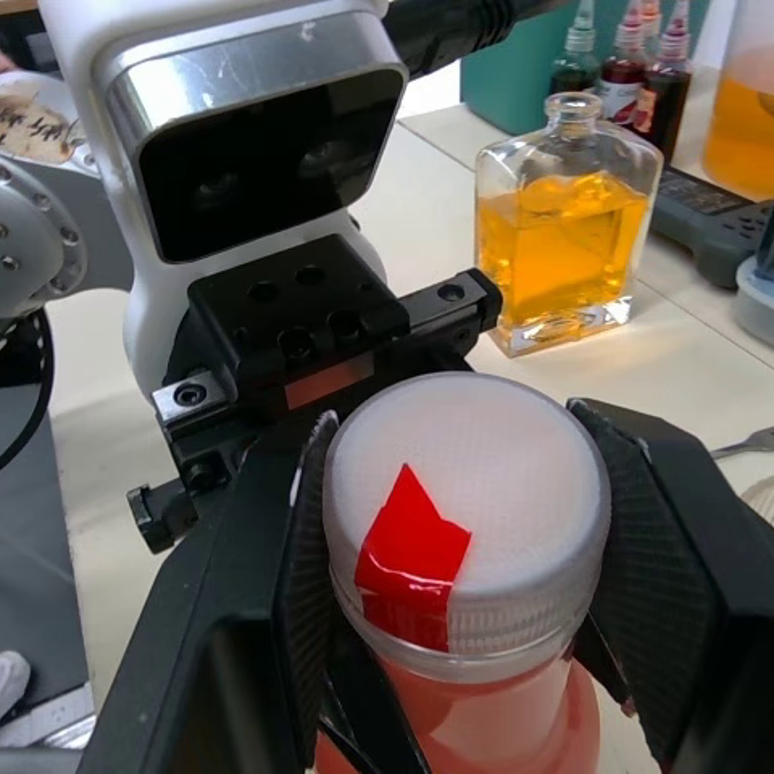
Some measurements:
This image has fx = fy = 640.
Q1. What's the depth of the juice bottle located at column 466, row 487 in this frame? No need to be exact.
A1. 3 inches

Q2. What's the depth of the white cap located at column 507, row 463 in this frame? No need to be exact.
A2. 3 inches

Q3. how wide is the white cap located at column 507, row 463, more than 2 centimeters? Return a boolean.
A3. True

